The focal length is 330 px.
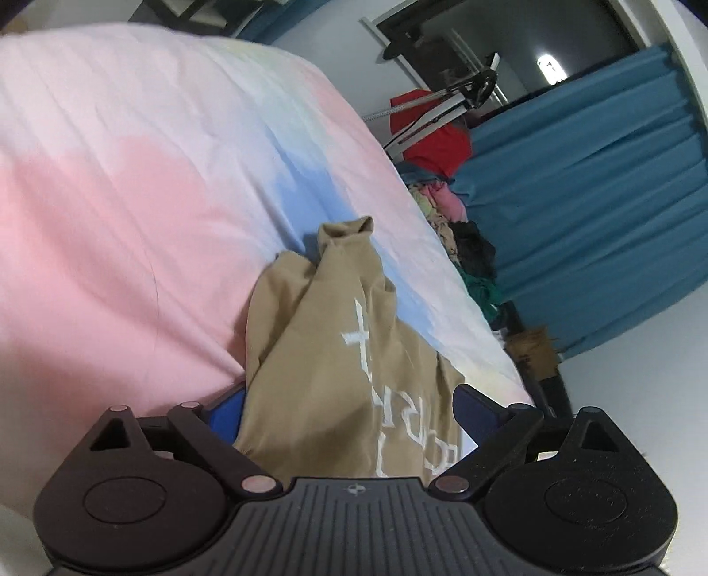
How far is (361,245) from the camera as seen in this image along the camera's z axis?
11.19 inches

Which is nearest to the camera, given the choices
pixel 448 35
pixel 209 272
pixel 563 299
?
pixel 209 272

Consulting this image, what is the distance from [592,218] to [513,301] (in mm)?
719

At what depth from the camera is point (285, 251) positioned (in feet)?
0.838

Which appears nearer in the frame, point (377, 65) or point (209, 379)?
point (209, 379)

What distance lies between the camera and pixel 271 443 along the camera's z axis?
0.138 metres

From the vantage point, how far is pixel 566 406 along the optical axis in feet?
5.234

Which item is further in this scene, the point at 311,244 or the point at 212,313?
the point at 311,244

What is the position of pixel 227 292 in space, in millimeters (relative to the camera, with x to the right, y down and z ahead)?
(-83, -11, 199)

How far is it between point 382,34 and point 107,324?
1.845 m

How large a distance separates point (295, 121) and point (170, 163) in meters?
0.257

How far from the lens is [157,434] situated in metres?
0.079

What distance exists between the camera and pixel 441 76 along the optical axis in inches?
55.32

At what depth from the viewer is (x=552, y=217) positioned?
1.564 meters

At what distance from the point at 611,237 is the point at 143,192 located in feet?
7.015

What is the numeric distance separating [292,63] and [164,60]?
346 millimetres

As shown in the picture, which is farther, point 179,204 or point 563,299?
point 563,299

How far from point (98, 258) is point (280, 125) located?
0.988 feet

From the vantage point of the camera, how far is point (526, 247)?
1.698m

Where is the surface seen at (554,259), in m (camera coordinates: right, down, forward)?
(1.151, -0.293, 1.678)

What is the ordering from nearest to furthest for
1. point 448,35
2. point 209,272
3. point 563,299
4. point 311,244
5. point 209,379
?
1. point 209,379
2. point 209,272
3. point 311,244
4. point 448,35
5. point 563,299

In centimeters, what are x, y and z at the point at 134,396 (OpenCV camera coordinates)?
(-10.4, 4.0, 12.4)

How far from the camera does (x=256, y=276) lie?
226 mm
